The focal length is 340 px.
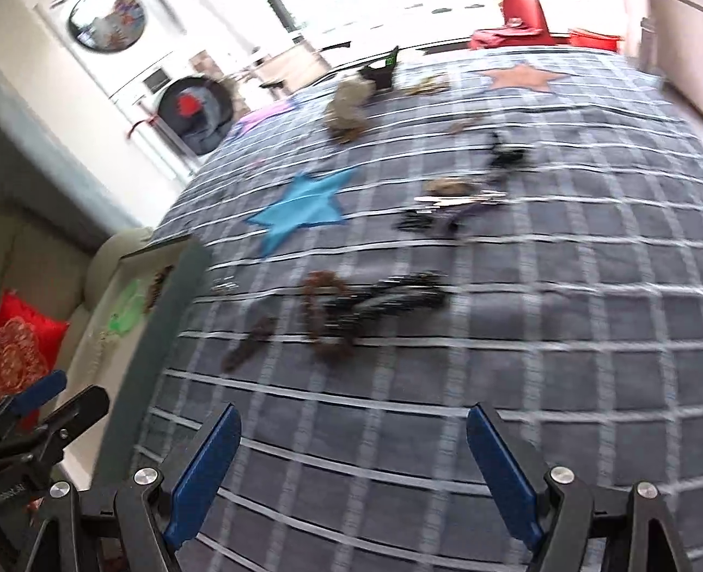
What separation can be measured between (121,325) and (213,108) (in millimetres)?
1769

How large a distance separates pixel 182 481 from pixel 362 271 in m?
0.193

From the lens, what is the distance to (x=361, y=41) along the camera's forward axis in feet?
5.708

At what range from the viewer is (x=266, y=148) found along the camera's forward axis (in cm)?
47.2

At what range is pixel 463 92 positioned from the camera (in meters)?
0.357

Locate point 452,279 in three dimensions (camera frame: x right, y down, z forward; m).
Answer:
(0.065, -0.005, 0.208)

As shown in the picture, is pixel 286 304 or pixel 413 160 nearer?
pixel 286 304

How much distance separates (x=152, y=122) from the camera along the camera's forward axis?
105.1 centimetres

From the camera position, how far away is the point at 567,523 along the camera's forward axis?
0.154ft

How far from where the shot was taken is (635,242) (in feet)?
0.539

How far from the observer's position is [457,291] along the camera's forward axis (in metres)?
0.202

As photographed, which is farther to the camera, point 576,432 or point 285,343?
point 285,343

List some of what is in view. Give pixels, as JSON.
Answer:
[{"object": "red cushion", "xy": [16, 350]}]

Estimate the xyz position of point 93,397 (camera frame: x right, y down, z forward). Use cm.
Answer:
(-14.4, 5.8, 13.8)

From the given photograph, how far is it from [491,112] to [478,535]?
1.224 ft

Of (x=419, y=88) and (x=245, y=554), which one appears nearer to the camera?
(x=245, y=554)

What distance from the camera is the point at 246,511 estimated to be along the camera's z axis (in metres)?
0.167

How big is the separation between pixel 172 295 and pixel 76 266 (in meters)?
1.045
